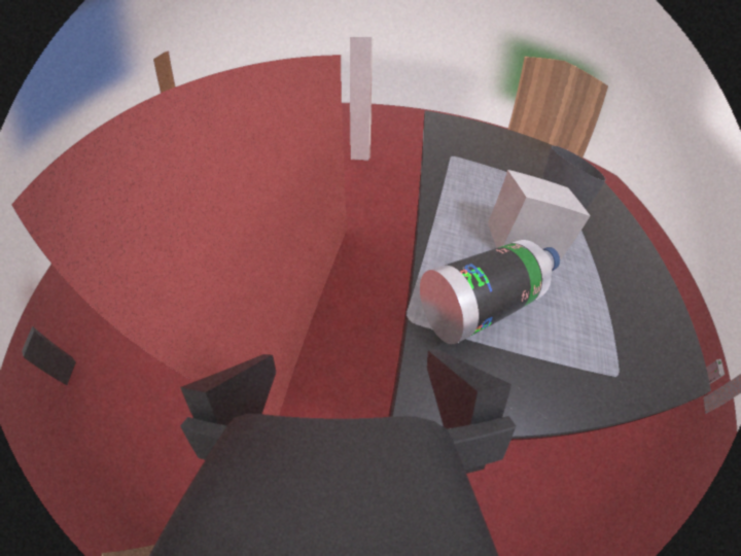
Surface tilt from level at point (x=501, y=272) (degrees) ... 11
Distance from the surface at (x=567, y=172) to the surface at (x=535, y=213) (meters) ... 0.257
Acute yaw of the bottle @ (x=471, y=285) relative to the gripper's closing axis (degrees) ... 20
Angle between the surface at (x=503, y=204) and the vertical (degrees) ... 0
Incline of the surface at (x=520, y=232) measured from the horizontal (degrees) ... 90
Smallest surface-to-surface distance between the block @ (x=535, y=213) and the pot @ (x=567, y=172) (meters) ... 0.148
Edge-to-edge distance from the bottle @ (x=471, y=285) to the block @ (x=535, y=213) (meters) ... 0.017
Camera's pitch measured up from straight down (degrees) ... 39
